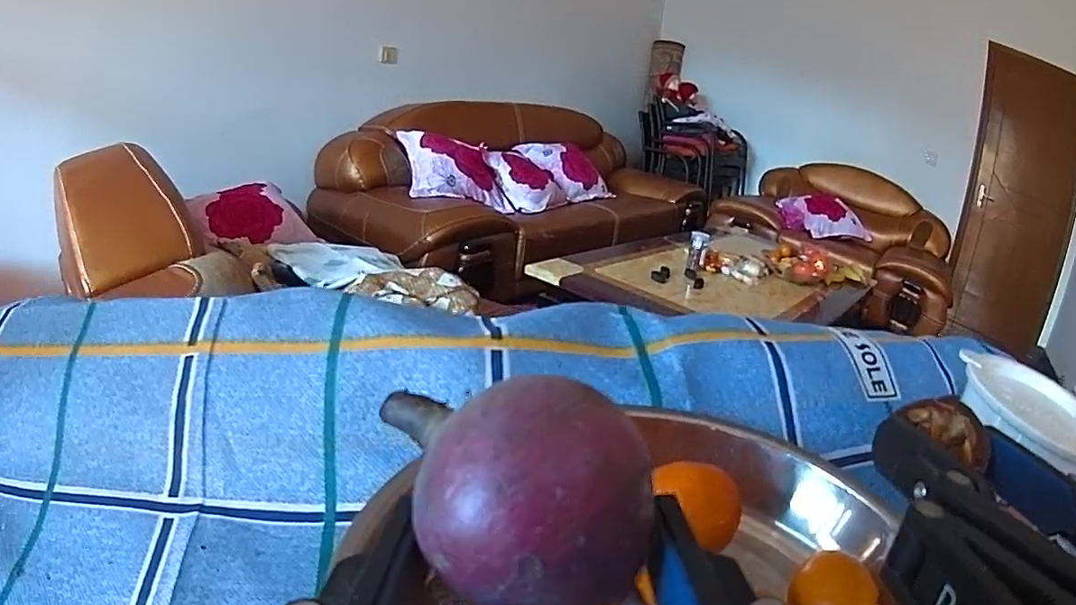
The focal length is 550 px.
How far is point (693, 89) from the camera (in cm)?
364.4
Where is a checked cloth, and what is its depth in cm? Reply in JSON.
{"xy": [99, 474], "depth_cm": 20.6}
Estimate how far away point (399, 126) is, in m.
2.40
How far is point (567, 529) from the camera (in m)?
0.08
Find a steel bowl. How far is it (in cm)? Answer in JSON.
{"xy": [813, 484], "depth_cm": 23.3}
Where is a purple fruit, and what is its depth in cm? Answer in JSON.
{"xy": [532, 500], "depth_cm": 8.4}
